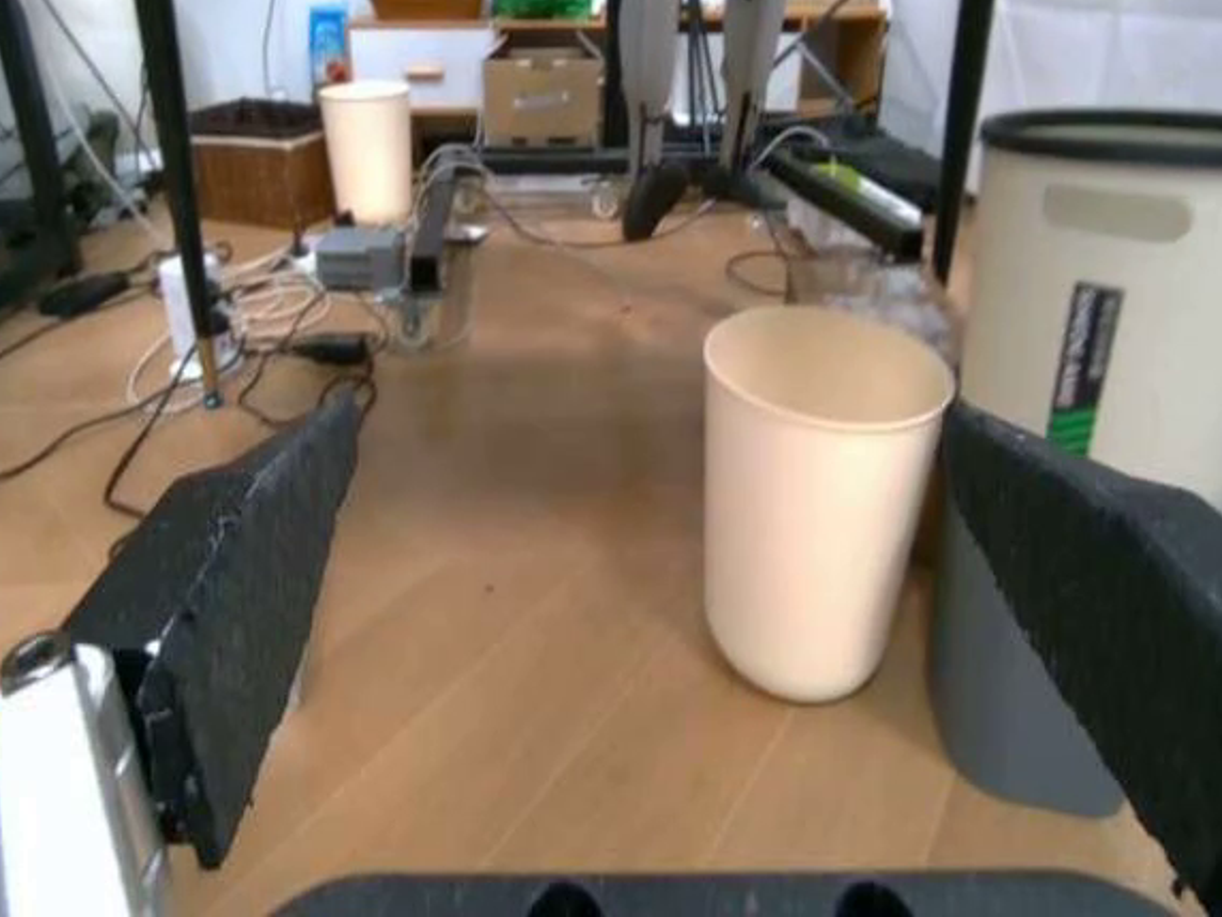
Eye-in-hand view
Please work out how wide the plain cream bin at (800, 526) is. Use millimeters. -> 189
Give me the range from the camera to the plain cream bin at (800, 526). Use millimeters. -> 609
